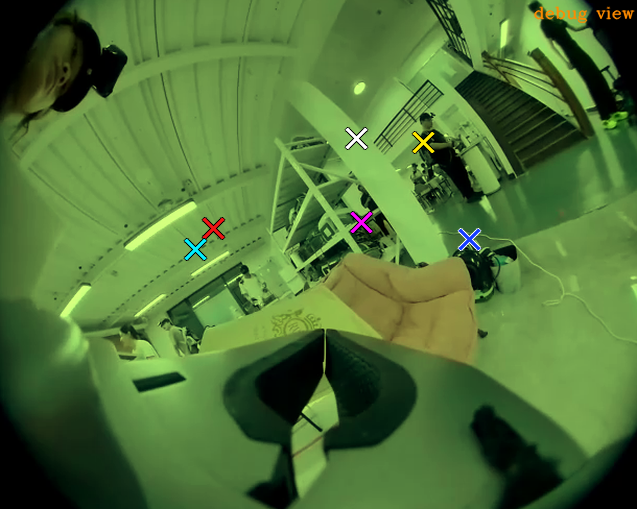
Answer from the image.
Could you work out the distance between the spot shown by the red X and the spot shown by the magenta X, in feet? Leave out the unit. 11.9
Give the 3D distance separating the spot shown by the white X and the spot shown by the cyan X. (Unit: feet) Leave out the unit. 14.4
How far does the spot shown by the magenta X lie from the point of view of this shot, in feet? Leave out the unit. 4.1
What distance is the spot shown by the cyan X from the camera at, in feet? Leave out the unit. 11.8
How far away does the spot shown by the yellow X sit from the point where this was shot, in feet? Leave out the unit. 6.8
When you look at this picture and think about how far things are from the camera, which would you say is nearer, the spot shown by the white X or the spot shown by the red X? spot shown by the white X
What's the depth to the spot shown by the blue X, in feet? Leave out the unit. 4.2
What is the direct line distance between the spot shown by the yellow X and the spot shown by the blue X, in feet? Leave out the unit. 6.5
